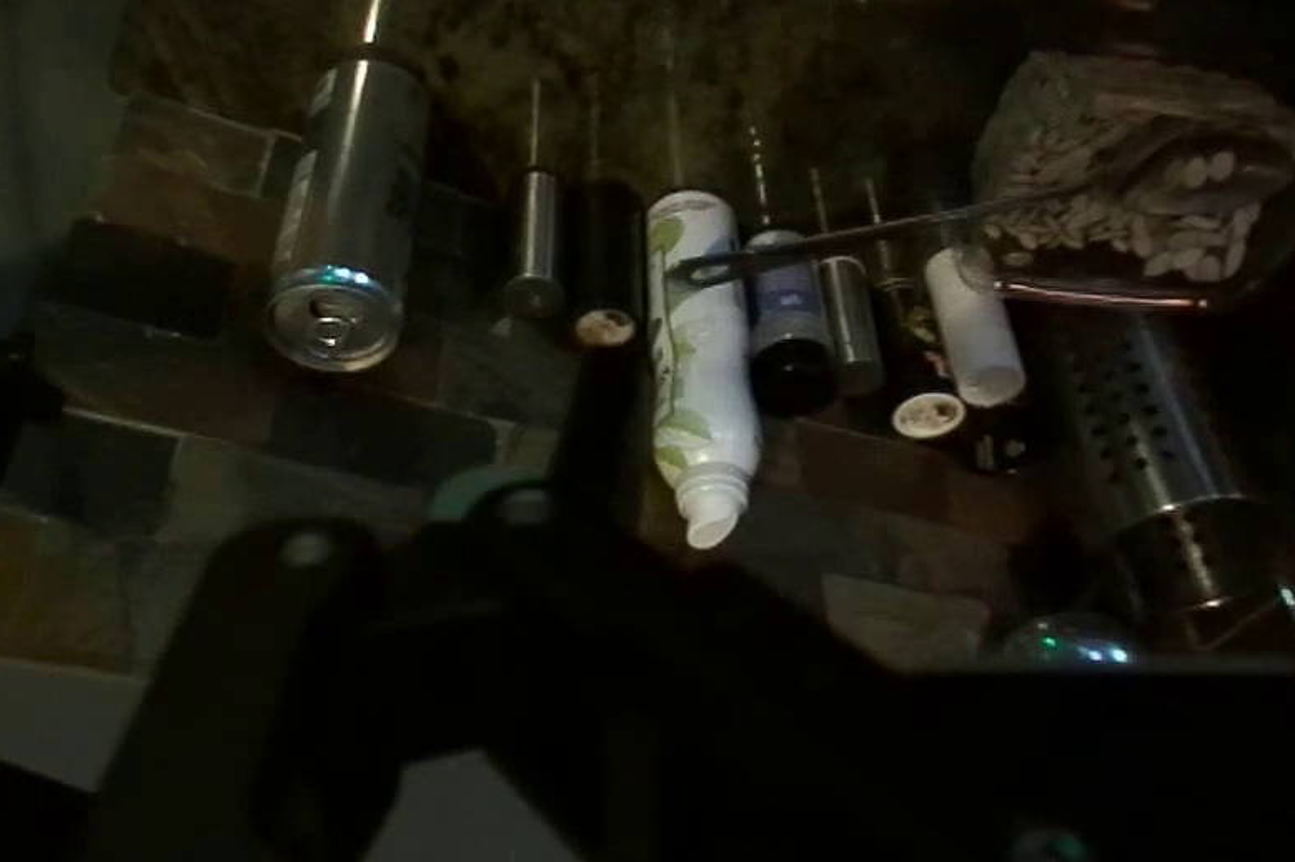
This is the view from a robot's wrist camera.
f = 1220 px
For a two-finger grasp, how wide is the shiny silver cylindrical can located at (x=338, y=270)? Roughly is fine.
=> I'd put it at 54mm.
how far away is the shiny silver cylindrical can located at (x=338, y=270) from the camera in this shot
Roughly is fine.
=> Around 500mm.
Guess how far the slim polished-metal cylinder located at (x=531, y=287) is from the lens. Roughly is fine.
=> 610mm from the camera.
